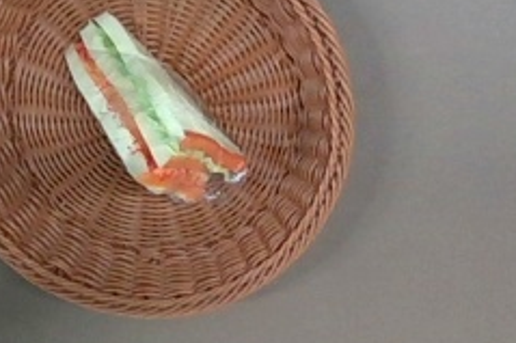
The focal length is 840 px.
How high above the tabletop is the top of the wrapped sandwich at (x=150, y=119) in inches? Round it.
4
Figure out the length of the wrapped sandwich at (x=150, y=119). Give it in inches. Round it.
6
